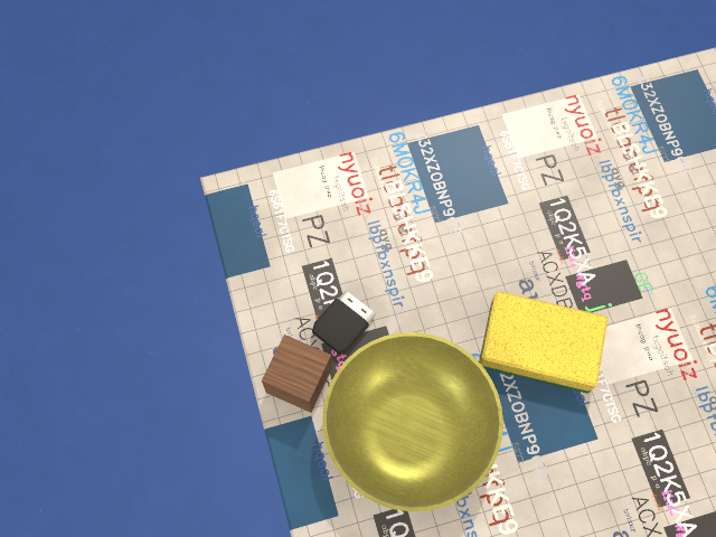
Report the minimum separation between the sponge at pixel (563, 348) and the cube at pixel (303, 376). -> 12 centimeters
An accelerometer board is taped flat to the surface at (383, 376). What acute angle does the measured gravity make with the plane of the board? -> 54 deg
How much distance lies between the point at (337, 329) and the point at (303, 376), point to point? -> 6 centimeters
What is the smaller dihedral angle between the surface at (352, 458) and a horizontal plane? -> 44 deg
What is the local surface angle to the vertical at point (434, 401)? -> 88 deg
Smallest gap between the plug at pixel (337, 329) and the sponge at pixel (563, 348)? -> 9 centimeters
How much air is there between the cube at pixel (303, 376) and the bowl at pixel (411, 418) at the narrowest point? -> 1 centimeter
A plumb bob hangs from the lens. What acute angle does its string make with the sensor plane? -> 69 deg
